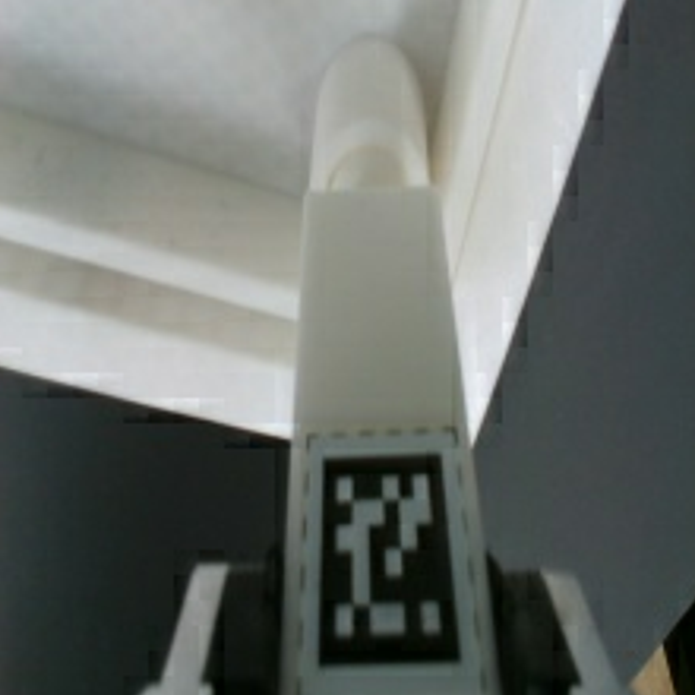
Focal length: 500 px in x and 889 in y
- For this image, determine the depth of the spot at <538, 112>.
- 122 millimetres
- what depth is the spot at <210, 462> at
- 225 millimetres
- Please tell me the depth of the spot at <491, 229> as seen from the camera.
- 136 millimetres
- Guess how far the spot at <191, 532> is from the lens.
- 247 millimetres
